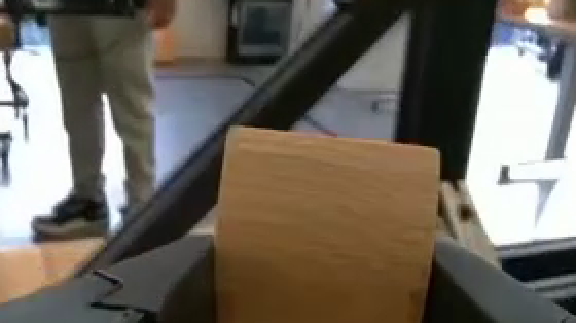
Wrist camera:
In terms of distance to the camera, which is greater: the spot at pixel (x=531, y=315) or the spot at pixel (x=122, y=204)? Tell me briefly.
The spot at pixel (x=122, y=204), I'd say.
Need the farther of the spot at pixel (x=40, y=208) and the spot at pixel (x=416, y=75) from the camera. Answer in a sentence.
That's the spot at pixel (x=40, y=208).
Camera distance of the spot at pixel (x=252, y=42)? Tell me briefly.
497.9 cm.
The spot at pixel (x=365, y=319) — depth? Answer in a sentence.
It's roughly 9.7 cm from the lens.
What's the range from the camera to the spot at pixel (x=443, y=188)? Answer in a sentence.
That's 35.6 cm.
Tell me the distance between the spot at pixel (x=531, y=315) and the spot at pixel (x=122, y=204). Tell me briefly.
Close to 240.1 cm.
